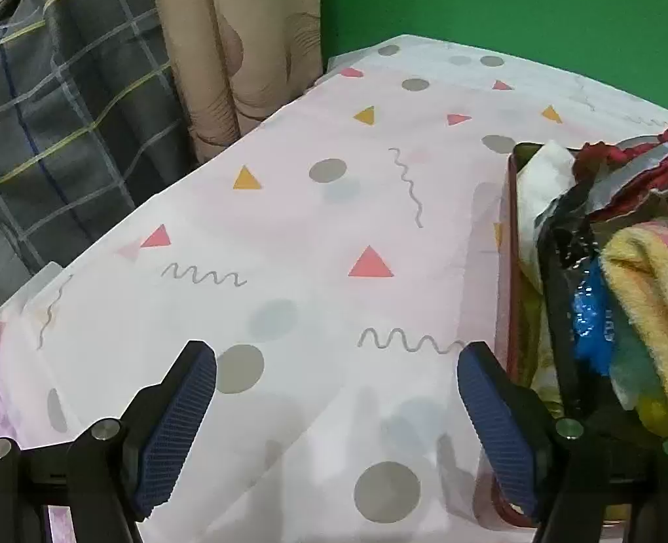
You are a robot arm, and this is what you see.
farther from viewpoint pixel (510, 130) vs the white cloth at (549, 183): pixel (510, 130)
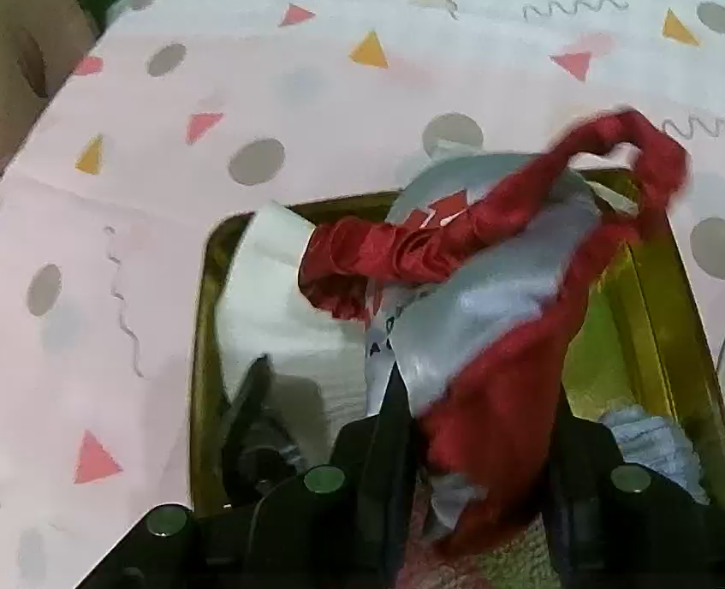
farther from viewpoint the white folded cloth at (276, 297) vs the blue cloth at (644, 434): white folded cloth
